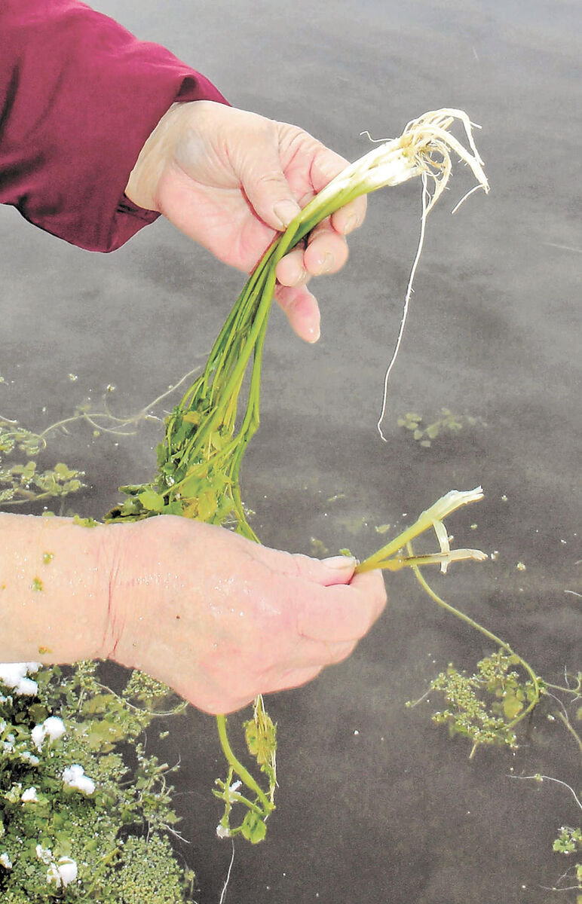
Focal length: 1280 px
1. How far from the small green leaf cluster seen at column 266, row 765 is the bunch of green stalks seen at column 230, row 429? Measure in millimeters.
150 millimetres
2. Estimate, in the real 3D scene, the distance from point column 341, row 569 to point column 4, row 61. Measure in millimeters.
265 millimetres
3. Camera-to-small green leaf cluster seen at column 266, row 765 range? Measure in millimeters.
564 millimetres
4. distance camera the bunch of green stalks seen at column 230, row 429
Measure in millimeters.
547 millimetres
